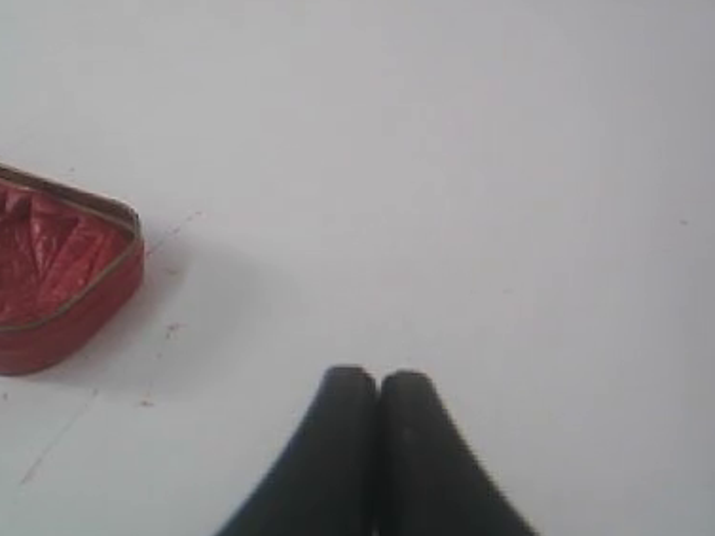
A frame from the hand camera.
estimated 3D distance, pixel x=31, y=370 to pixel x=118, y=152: 14.6 centimetres
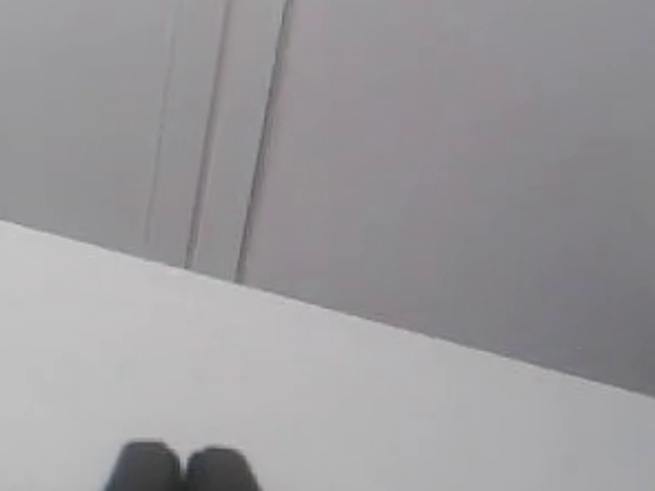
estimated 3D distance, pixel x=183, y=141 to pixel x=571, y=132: 34.7 centimetres
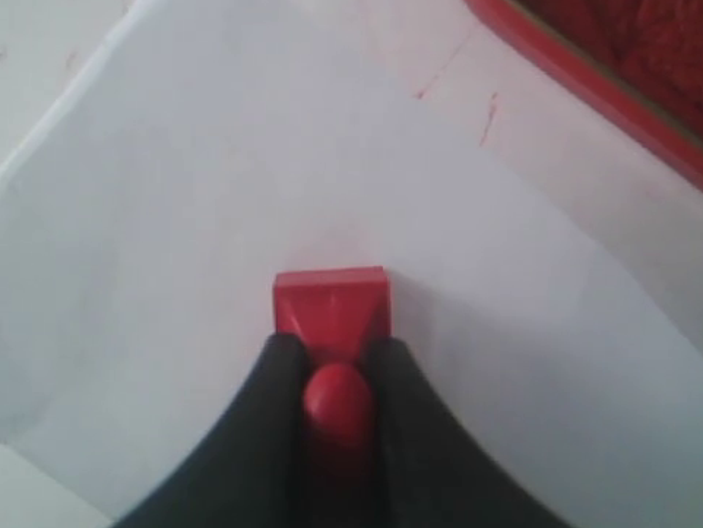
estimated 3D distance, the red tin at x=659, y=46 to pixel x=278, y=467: 14.4 centimetres
